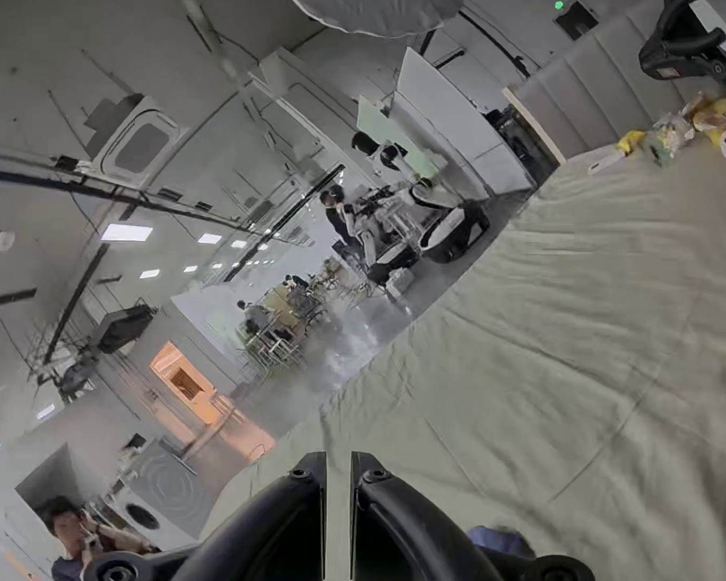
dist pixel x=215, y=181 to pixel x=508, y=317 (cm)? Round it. 823
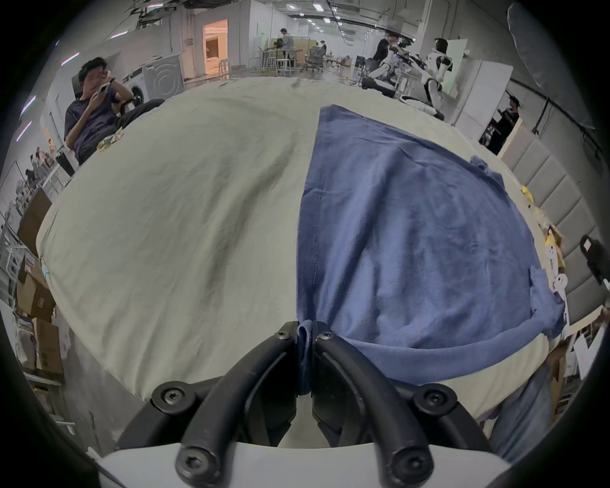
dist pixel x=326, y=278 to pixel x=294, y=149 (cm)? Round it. 19
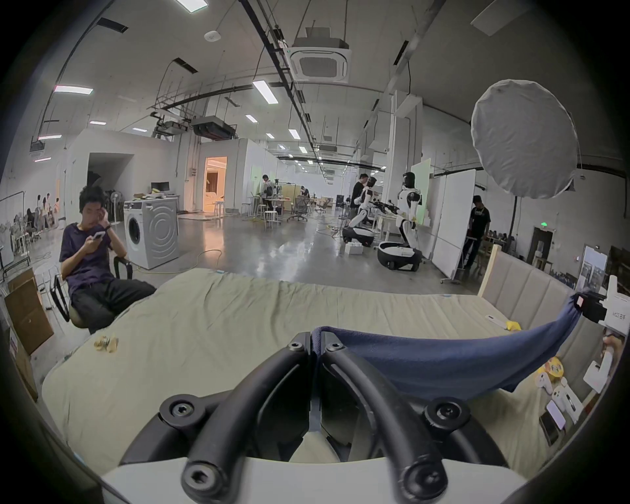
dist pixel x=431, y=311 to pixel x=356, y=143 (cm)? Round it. 807
